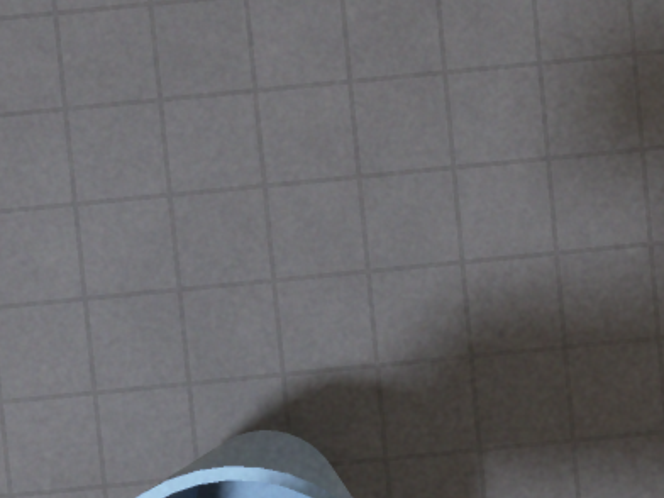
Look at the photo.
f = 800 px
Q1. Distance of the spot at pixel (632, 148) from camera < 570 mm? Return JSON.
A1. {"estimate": true}

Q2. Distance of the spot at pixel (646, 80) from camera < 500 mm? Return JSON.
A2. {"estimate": true}

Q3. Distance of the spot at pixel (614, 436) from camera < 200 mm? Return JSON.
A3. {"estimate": false}

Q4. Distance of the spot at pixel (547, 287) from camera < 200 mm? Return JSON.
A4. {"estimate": false}

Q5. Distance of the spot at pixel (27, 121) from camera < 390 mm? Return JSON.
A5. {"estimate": true}

